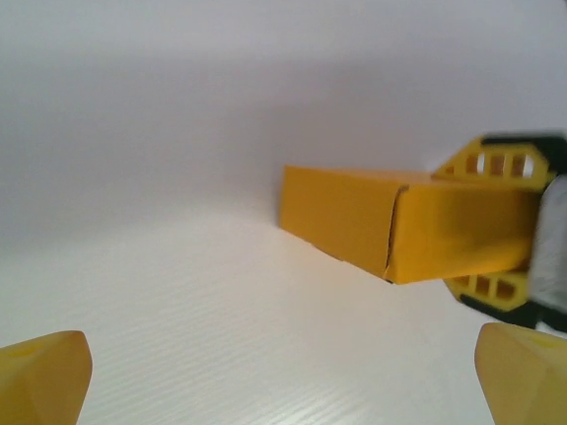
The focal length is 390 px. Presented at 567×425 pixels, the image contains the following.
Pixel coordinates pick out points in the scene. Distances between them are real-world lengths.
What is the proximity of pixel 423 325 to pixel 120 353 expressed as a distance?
22.1 centimetres

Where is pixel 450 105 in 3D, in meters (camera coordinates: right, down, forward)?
(0.166, -0.108, 0.390)

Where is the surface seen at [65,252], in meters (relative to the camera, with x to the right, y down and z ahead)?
(-0.108, 0.020, 0.186)

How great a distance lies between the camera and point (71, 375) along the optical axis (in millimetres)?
86

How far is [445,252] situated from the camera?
0.533ft

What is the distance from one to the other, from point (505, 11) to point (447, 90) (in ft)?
0.712

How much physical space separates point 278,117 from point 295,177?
0.206 ft

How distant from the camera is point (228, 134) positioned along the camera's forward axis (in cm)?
24.9

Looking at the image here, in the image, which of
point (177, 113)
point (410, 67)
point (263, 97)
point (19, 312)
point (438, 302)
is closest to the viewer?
point (19, 312)

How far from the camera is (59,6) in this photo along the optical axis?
20.9 cm

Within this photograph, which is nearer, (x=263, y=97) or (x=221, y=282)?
(x=221, y=282)

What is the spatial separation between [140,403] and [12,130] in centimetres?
15.0

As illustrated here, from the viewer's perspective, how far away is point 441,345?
307 mm

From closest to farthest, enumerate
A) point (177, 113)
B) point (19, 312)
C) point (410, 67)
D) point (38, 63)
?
point (19, 312) → point (38, 63) → point (177, 113) → point (410, 67)

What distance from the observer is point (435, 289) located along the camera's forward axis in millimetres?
318

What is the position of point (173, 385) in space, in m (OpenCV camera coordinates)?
(-0.057, 0.089, 0.199)

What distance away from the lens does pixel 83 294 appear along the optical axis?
18.6 centimetres

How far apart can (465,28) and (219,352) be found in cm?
44.0

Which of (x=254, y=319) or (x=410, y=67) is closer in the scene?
(x=254, y=319)

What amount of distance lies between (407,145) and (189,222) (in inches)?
8.30

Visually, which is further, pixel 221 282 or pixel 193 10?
pixel 193 10

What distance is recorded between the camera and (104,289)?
0.192m

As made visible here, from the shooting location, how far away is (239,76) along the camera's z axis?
263 millimetres
